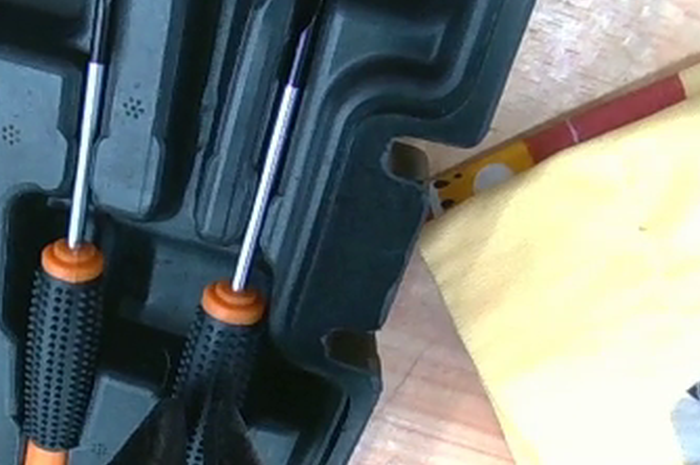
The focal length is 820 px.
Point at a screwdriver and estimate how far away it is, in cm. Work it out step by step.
Position in the image: (221, 352)
Edge pixels: (208, 285), (264, 303)
Size in pixels = sqrt((264 - 208)**2 + (303 - 285)**2) = 59 px
Physical size ~ 1.0 cm
Depth = focal length * physical size / size in pixels = 820 * 1.0 / 59 = 13.9 cm
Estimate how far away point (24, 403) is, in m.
0.167
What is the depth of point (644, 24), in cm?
12.8
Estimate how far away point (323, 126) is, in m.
0.122
